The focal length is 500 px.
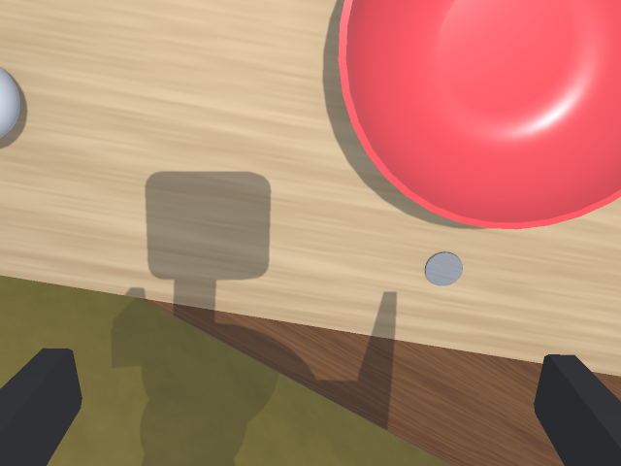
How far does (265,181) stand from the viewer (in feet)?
0.841

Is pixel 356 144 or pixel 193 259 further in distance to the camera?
pixel 193 259

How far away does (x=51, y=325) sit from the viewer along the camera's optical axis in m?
0.626

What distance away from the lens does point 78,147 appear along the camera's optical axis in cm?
25.4

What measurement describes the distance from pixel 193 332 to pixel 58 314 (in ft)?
0.642

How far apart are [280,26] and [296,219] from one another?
0.094m

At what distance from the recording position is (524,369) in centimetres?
29.3

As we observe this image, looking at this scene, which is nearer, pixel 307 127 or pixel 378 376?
pixel 307 127

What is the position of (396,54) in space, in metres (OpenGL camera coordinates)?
(0.038, 0.079, -0.223)

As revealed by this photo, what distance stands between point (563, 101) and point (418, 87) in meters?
0.067

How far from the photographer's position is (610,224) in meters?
0.257

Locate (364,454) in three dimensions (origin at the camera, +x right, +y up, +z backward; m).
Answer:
(0.082, -0.336, -0.757)

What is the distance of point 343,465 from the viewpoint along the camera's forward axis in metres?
0.712

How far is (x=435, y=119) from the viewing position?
0.771ft

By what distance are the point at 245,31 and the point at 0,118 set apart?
0.116 metres

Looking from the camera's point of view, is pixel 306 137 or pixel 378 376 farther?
pixel 378 376

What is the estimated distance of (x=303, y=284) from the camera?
0.278 m

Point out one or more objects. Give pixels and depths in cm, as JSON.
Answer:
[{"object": "coin", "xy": [443, 268], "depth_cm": 26.8}, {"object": "bowl", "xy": [488, 104], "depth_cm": 23.3}]
